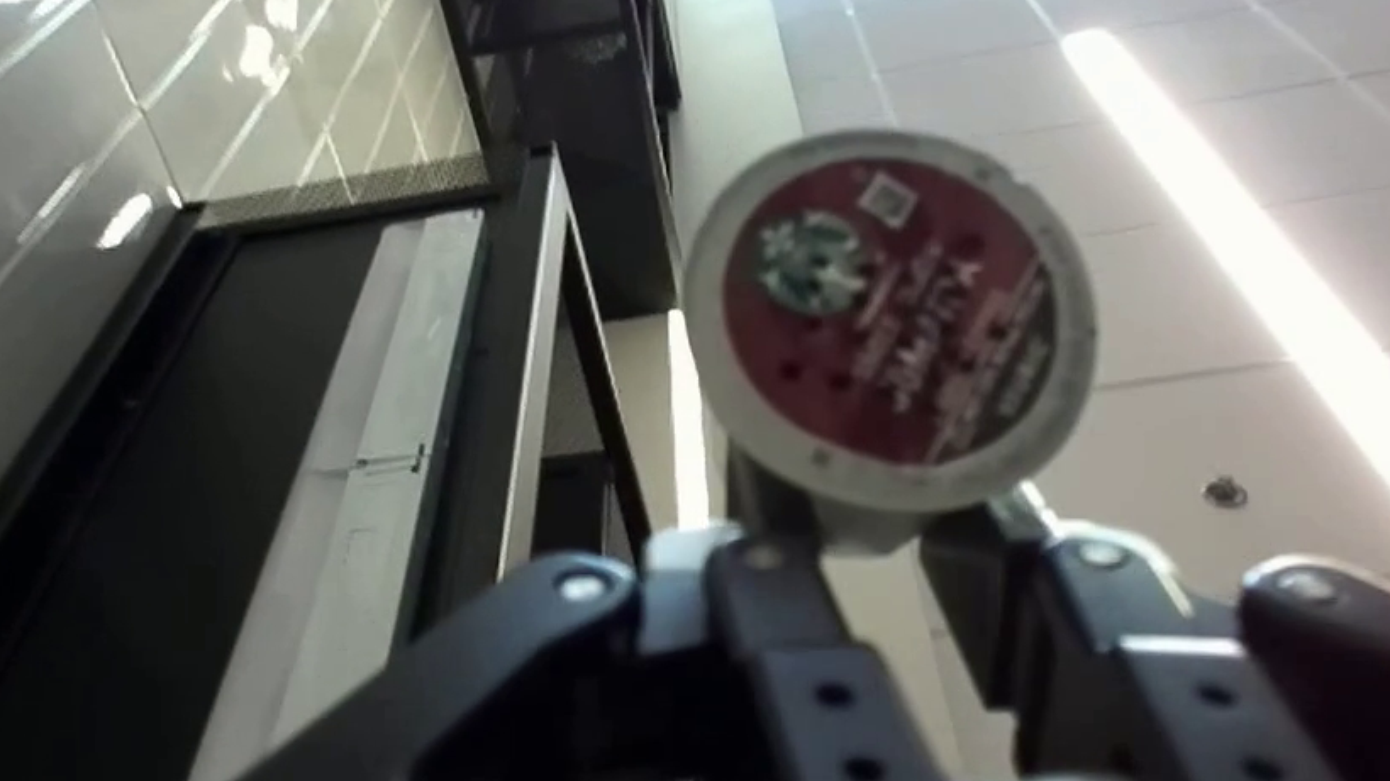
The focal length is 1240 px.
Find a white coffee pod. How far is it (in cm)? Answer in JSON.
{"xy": [900, 322], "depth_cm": 13.6}
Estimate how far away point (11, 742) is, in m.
0.600
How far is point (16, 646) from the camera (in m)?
0.658
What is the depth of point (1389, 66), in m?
2.813
